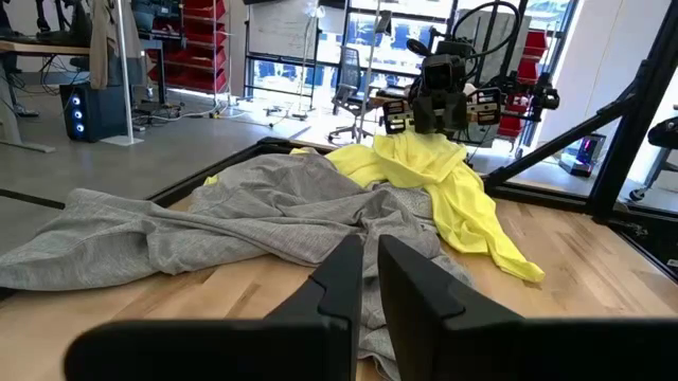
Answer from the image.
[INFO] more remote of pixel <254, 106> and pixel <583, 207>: Pixel <254, 106>
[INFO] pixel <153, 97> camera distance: 407 cm
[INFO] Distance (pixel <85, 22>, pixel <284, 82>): 195 cm
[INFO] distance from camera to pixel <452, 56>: 54 cm
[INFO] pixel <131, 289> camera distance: 32 cm
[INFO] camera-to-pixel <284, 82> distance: 407 cm
